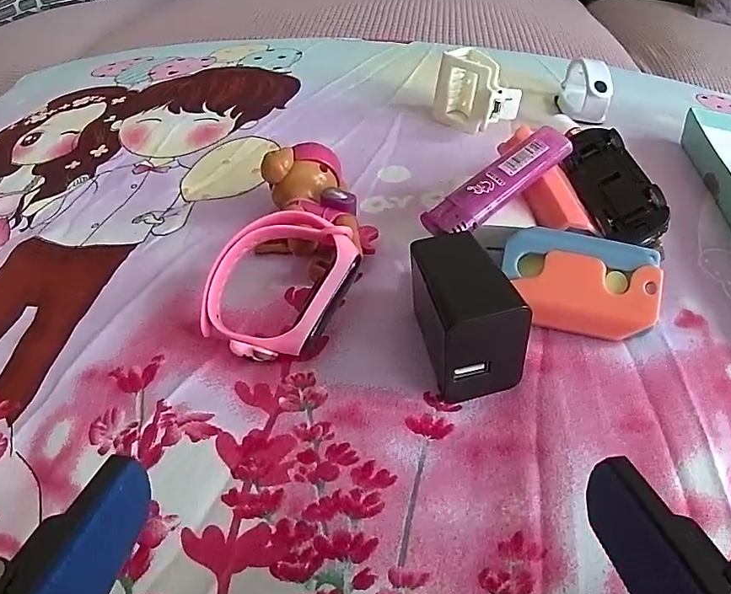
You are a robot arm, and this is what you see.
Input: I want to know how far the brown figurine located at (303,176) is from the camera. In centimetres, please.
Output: 24.2 cm.
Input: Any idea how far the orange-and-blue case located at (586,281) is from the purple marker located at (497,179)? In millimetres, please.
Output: About 59 mm, straight-line.
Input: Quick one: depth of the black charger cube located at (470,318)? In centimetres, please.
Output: The depth is 16.2 cm.
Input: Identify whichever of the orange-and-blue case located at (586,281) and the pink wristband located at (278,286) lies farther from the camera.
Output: That's the pink wristband.
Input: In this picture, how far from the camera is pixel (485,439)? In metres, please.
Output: The camera is 0.171 m from pixel (485,439).
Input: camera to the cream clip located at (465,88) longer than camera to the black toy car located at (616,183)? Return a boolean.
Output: true
